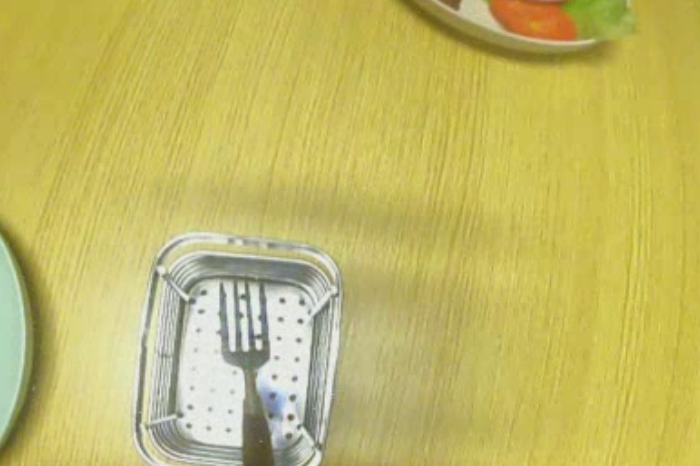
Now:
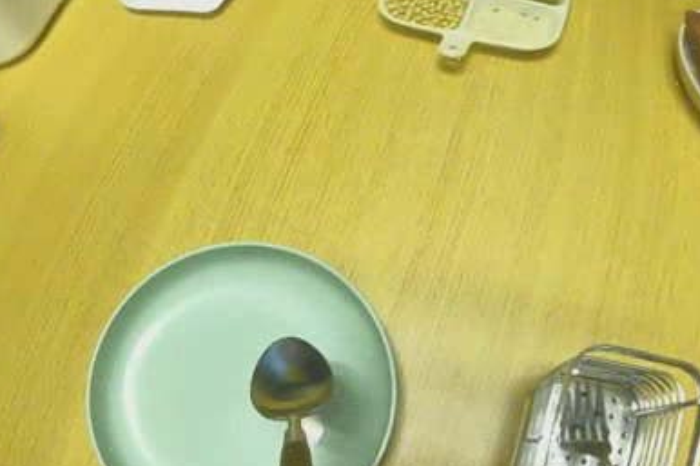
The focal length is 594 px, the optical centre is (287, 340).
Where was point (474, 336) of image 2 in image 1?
[123, 247]
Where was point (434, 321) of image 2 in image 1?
[77, 239]
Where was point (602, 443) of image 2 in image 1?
[263, 351]
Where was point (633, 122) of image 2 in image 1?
[316, 4]
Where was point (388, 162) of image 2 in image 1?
[38, 80]
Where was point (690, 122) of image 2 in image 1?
out of view
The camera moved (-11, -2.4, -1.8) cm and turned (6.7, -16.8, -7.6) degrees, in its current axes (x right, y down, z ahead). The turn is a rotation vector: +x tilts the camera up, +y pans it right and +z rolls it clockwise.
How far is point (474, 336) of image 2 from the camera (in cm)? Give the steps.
In image 1: (123, 247)
Lens distortion: too large to triangulate
Estimated depth: about 36.9 cm
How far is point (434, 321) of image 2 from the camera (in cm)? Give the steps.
In image 1: (77, 239)
Lens distortion: too large to triangulate
Estimated depth: about 37.8 cm
